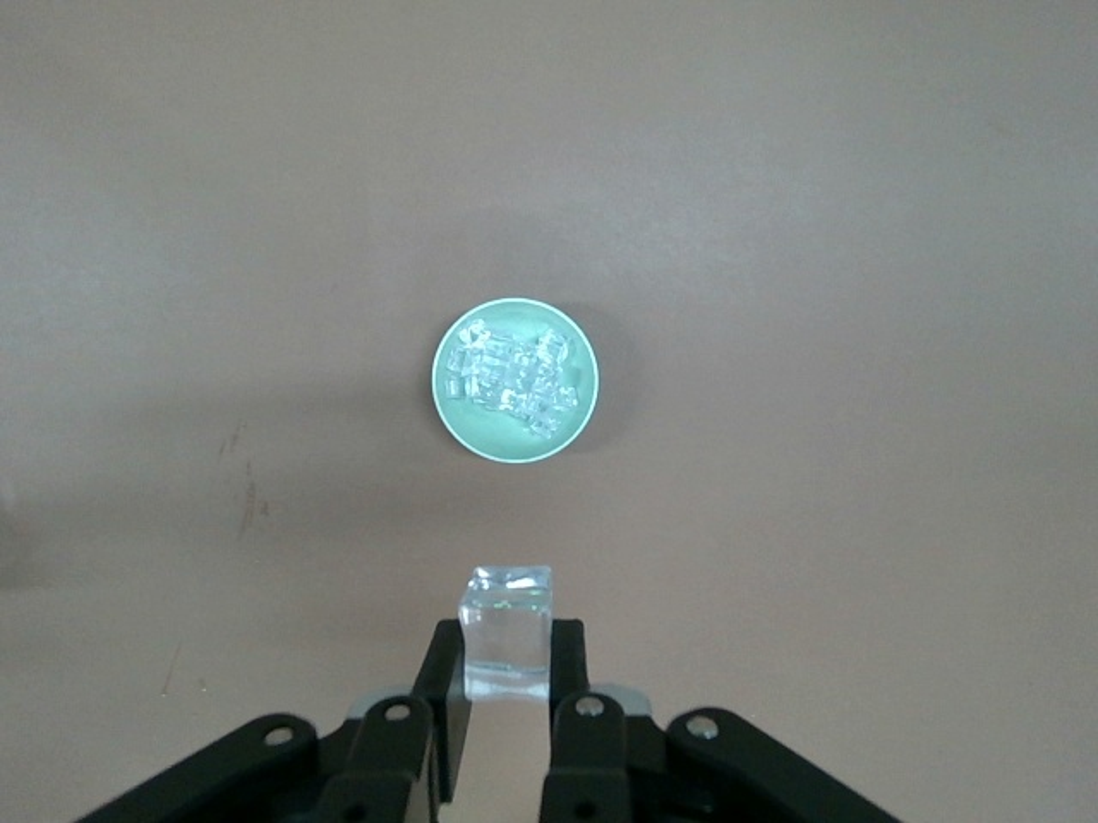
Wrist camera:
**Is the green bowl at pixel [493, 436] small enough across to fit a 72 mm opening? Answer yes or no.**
No.

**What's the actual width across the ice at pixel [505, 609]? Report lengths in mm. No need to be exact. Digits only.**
20

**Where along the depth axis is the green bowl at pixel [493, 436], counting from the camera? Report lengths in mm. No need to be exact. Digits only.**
568

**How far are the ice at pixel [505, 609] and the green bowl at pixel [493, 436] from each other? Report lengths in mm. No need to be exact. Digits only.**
414

